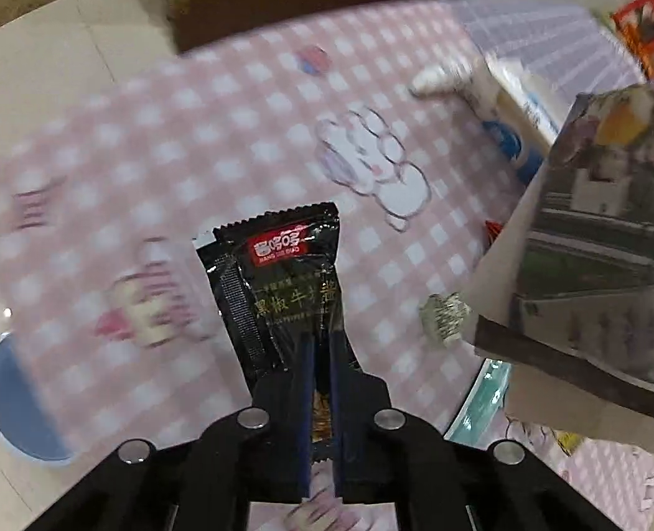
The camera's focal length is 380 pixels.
> From the camera's point of view, is the point at 503,364 or the point at 499,75 farther away?
(A) the point at 503,364
(B) the point at 499,75
A
> What's the depth to the point at 67,293?
(A) 20.2 inches
(B) 10.9 inches
(C) 5.9 inches
(D) 37.2 inches
C
> What's the depth to the point at 329,84?
(A) 74.8 inches
(B) 18.3 inches
(C) 9.0 inches
(D) 37.0 inches
C
